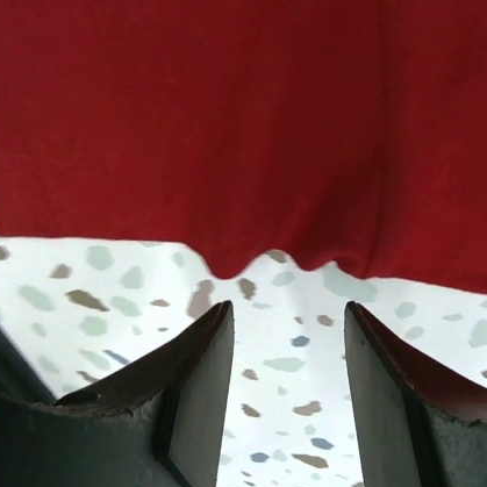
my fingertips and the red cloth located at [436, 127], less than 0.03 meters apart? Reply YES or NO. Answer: NO
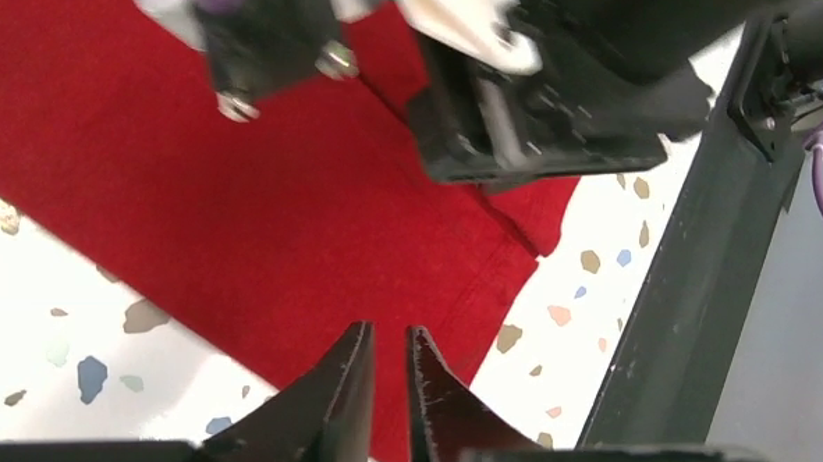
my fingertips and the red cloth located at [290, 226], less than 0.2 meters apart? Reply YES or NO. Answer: YES
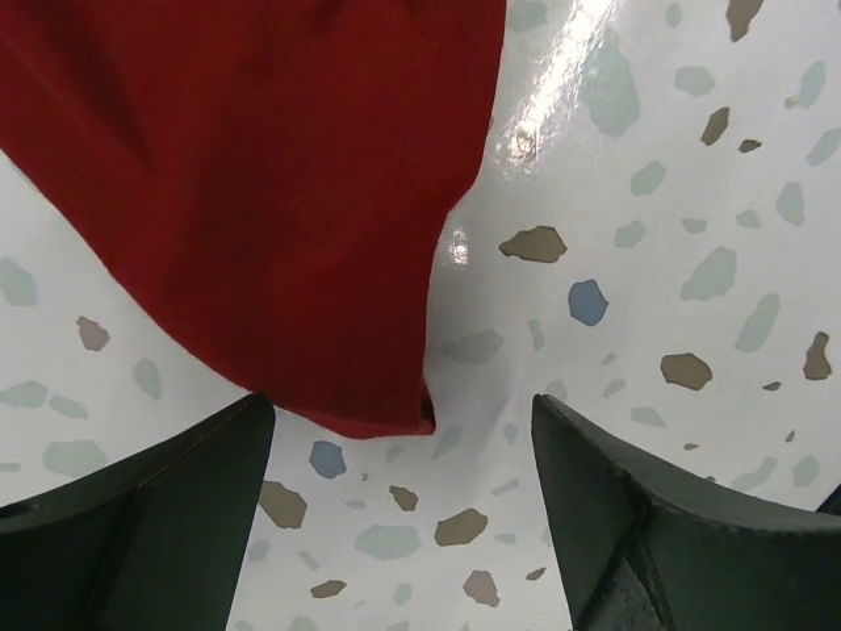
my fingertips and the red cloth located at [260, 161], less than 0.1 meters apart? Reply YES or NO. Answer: YES
